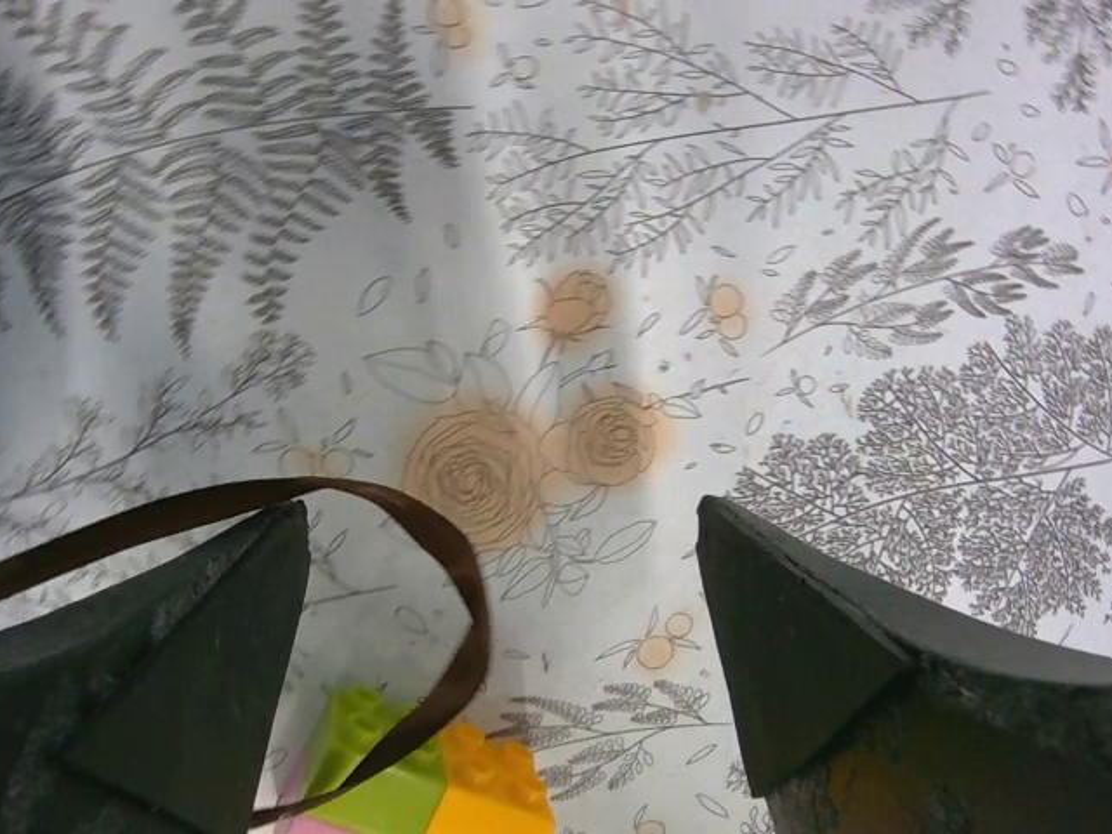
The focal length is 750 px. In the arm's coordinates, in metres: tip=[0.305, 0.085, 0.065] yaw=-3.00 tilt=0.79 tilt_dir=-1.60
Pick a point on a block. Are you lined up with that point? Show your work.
Block: pixel (496, 794)
Where the gripper would land if lowered vertically: (466, 470)
Gap right in the image: about 0.004 m
Gap up in the image: about -0.080 m
Image right, in the arm's axes = (cos(yaw), sin(yaw)) = (cos(-3.00), sin(-3.00)) = (-0.990, -0.141)
Image up, in the arm's axes = (-sin(yaw), cos(yaw)) = (0.141, -0.990)
Move = gap right * image right + gap up * image up = 0.004 * (-0.990, -0.141) + (-0.080) * (0.141, -0.990) = (-0.015, 0.079) m
New position = tip + move = (0.305, 0.085) + (-0.015, 0.079) = (0.290, 0.164) m
Length of the move = sqrt((-0.015)^2 + 0.079^2) = 0.080 m
Lined up (within 0.02 m)? 0.080 >= 0.02, so no
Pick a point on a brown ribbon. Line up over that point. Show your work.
Brown ribbon: pixel (106, 530)
Where the gripper would land if lowered vertically: (466, 470)
Gap right in the image: about -0.095 m
Gap up in the image: about -0.013 m
Image right, in the arm's axes = (cos(yaw), sin(yaw)) = (cos(-3.00), sin(-3.00)) = (-0.990, -0.141)
Image up, in the arm's axes = (-sin(yaw), cos(yaw)) = (0.141, -0.990)
Move = gap right * image right + gap up * image up = -0.095 * (-0.990, -0.141) + (-0.013) * (0.141, -0.990) = (0.092, 0.026) m
New position = tip + move = (0.305, 0.085) + (0.092, 0.026) = (0.397, 0.111) m
Length of the move = sqrt(0.092^2 + 0.026^2) = 0.096 m
Lined up to begin with (within 0.02 m)? 0.096 >= 0.02, so no
